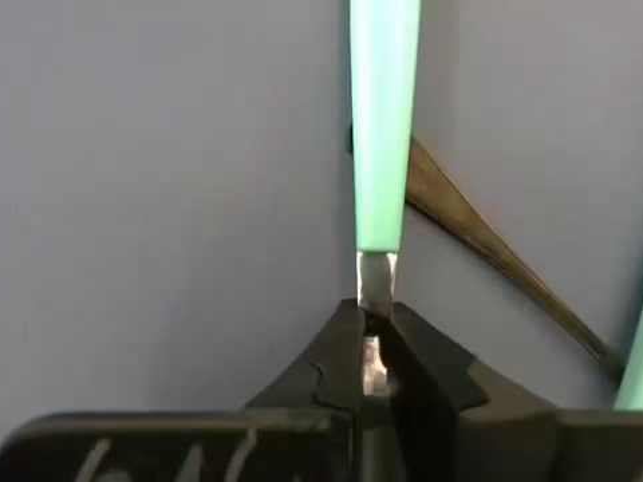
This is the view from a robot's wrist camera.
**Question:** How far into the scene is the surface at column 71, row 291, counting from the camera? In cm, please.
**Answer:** 8 centimeters.

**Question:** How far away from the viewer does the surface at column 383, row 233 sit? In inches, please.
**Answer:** 4 inches.

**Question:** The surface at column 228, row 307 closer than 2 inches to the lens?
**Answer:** Nope.

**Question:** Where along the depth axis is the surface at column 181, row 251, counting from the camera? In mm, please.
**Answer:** 85 millimeters.

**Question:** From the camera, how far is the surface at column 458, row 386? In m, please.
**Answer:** 0.06 meters.

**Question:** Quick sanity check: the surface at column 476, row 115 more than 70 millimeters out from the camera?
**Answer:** Yep.

